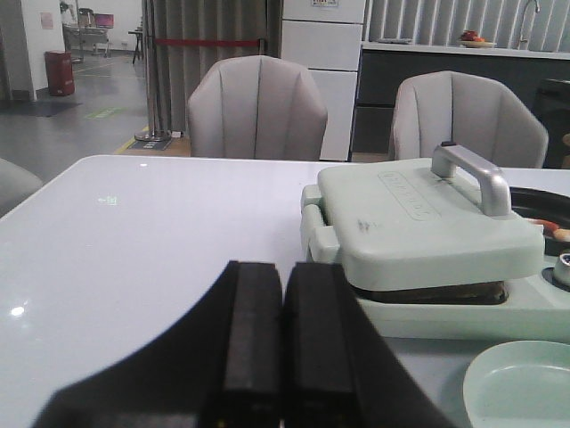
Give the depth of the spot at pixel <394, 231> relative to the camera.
I'd say 0.384 m.

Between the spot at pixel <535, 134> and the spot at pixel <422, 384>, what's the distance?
1.211 m or so.

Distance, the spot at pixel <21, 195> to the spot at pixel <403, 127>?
I get 1.017 m.

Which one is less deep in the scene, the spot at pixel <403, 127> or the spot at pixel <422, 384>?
The spot at pixel <422, 384> is in front.

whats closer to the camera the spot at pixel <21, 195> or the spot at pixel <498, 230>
The spot at pixel <498, 230>, by the look of it.

